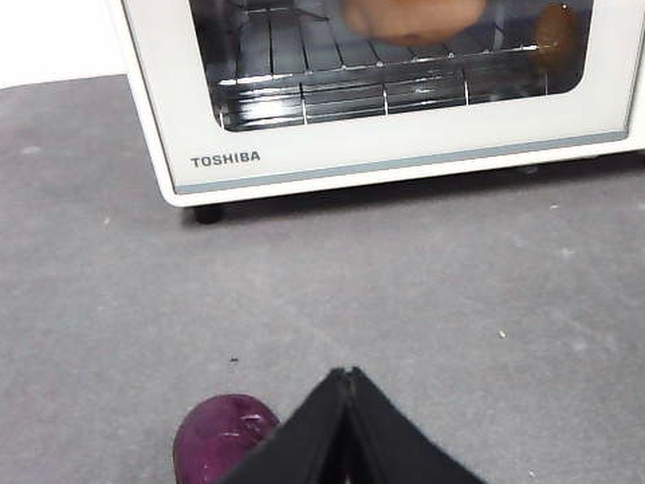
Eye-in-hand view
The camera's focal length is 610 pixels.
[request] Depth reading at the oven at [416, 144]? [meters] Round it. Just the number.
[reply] 0.38
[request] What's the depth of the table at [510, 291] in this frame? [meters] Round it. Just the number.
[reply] 0.32
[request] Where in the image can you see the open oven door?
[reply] can't see any open oven door
